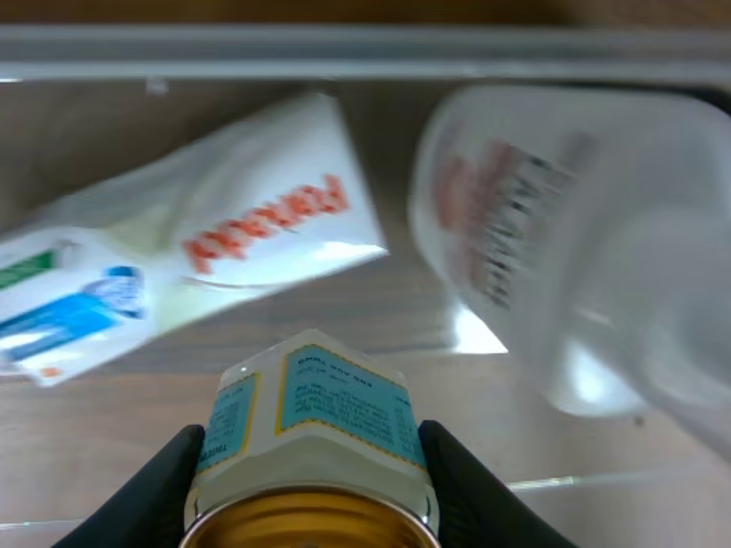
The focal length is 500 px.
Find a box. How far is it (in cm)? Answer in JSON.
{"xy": [165, 261], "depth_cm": 14.2}
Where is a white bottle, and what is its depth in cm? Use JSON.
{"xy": [559, 229], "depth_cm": 10.1}
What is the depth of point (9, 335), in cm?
14.6
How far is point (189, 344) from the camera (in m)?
0.199
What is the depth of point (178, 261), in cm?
14.2
